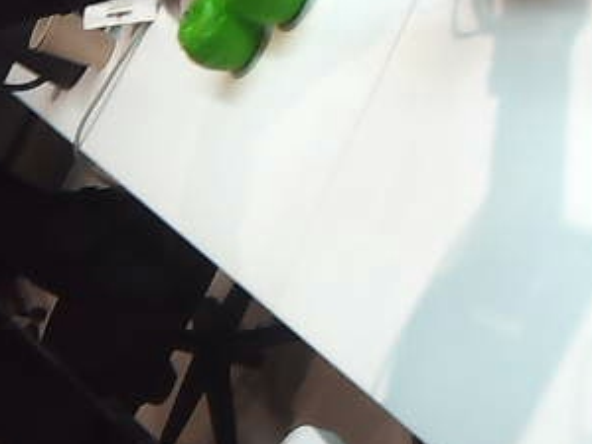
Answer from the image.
Q1. Tell me the distance between the camera and the spot at pixel (133, 326). Answer in meters. A rough figure will do.
A1. 1.9 metres, roughly.

Q2. Estimate the true distance between the spot at pixel (176, 350) and the spot at pixel (308, 32). Answer in meters. A rough figure will do.
A2. 1.4 metres

Q3. Depth check: is the spot at pixel (494, 214) in front of the spot at pixel (176, 350) from the camera's point of view? Return a boolean.
A3. True

Q4. Let me know the depth of the spot at pixel (32, 115). Answer in meters. A rough figure will do.
A4. It's about 3.7 metres away.

Q5. Is it the spot at pixel (66, 439) or the spot at pixel (170, 241) that's farther from the camera?
A5. The spot at pixel (170, 241), it's more distant.

Q6. Tell me the distance between the camera and the spot at pixel (308, 32). Answer in meters. A rough figure will do.
A6. Close to 0.9 metres.

Q7. Between the spot at pixel (32, 115) and the spot at pixel (66, 439), what's the distance, in meters? A rough figure will do.
A7. Around 3.3 metres, point to point.

